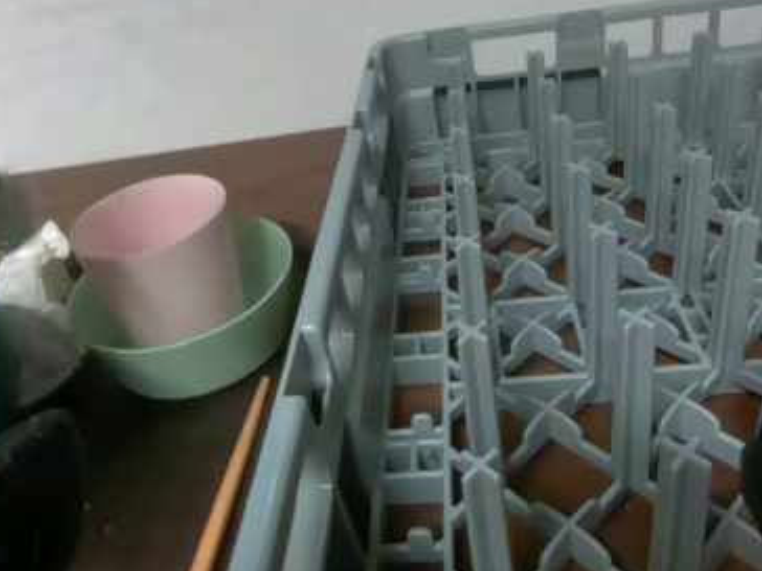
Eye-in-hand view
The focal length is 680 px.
Compared with the fingertips, the green bowl located at (185, 369) sits off to the side by 4.1 inches left.
The gap from the gripper tips to the pink cup located at (170, 218) is around 11.2 inches.
Looking down the gripper's axis, the fingertips are behind the green bowl located at (185, 369) by 7.3 inches.
